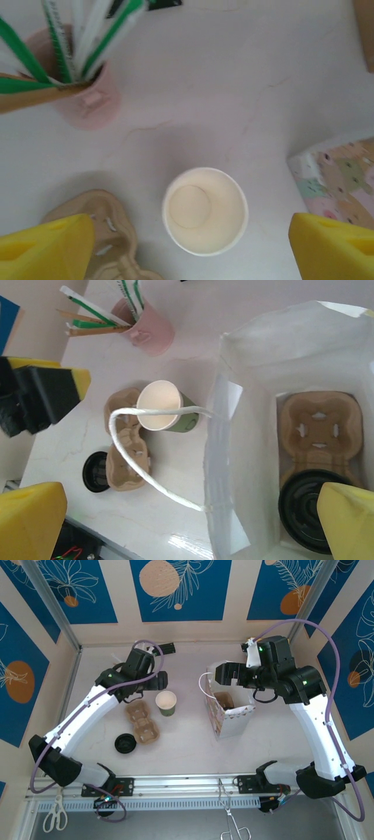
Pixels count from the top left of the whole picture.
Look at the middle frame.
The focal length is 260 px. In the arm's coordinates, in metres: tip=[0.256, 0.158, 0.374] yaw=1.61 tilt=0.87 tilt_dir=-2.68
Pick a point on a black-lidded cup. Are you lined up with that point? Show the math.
Black-lidded cup: at (303, 511)
Spot straight below the gripper: (281, 487)
Offset right in the image: about 0.022 m
Offset up in the image: about -0.025 m
Image right, in the arm's axes = (cos(yaw), sin(yaw)) = (cos(1.61), sin(1.61)) = (-0.039, 0.999)
Image up, in the arm's axes = (-sin(yaw), cos(yaw)) = (-0.999, -0.039)
Move = offset right * image right + offset up * image up = 0.022 * (-0.039, 0.999) + (-0.025) * (-0.999, -0.039) = (0.024, 0.023) m
New position = tip + move = (0.256, 0.158) + (0.024, 0.023) = (0.280, 0.181) m
Distance to move = sqrt(0.024^2 + 0.023^2) = 0.033 m
Lined up (within 0.02 m)? 0.033 >= 0.02, so no
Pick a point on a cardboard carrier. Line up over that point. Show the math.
Cardboard carrier: at (320, 425)
Spot straight below the gripper: (281, 487)
Offset right in the image: about 0.054 m
Offset up in the image: about 0.094 m
Image right, in the arm's axes = (cos(yaw), sin(yaw)) = (cos(1.61), sin(1.61)) = (-0.039, 0.999)
Image up, in the arm's axes = (-sin(yaw), cos(yaw)) = (-0.999, -0.039)
Move = offset right * image right + offset up * image up = 0.054 * (-0.039, 0.999) + 0.094 * (-0.999, -0.039) = (-0.096, 0.050) m
New position = tip + move = (0.256, 0.158) + (-0.096, 0.050) = (0.160, 0.208) m
Distance to move = sqrt((-0.096)^2 + 0.050^2) = 0.108 m
Lined up before the move (within 0.02 m)? 0.108 >= 0.02, so no
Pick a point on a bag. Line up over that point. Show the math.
Bag: at (286, 359)
Spot straight below the gripper: (281, 487)
Offset right in the image: about 0.029 m
Offset up in the image: about 0.127 m
Image right, in the arm's axes = (cos(yaw), sin(yaw)) = (cos(1.61), sin(1.61)) = (-0.039, 0.999)
Image up, in the arm's axes = (-sin(yaw), cos(yaw)) = (-0.999, -0.039)
Move = offset right * image right + offset up * image up = 0.029 * (-0.039, 0.999) + 0.127 * (-0.999, -0.039) = (-0.128, 0.024) m
New position = tip + move = (0.256, 0.158) + (-0.128, 0.024) = (0.128, 0.182) m
Distance to move = sqrt((-0.128)^2 + 0.024^2) = 0.130 m
Lined up before the move (within 0.02 m)? 0.130 >= 0.02, so no
